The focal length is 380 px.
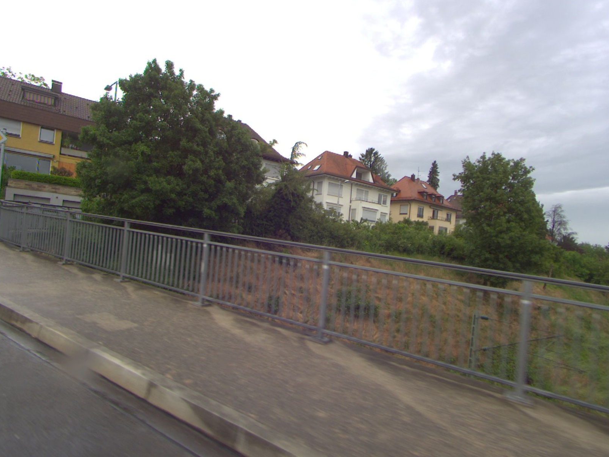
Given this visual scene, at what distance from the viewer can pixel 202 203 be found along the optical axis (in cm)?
1718

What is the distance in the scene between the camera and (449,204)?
77351 millimetres

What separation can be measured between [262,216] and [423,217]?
52.8 meters

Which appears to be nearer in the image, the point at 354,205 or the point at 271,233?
the point at 271,233

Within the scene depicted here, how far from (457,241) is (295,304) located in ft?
72.2

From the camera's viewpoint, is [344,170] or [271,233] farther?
[344,170]

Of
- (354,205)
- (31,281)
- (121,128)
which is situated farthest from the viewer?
(354,205)

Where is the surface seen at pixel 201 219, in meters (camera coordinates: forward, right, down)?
(21.02, -5.78, -0.48)

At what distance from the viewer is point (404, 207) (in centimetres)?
7031

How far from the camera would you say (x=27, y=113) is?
33285 mm

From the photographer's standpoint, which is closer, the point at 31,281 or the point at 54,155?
the point at 31,281

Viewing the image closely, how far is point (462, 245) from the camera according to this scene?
36.6 metres

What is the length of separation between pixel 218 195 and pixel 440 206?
206ft

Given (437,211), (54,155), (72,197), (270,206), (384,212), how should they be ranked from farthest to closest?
(437,211) → (384,212) → (54,155) → (72,197) → (270,206)

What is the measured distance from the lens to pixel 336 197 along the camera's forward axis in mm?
56614

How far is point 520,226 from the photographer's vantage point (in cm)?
3320

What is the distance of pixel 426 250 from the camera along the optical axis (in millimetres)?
36153

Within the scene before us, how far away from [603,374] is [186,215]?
34.6 m

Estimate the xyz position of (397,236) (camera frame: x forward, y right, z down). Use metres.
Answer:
(34.36, 8.50, 0.69)

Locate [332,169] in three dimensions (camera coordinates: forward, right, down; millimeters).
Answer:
(57698, 4243, -8618)

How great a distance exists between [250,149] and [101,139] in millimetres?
6524

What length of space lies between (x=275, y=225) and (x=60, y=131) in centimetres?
2475

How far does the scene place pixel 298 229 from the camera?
26351 mm
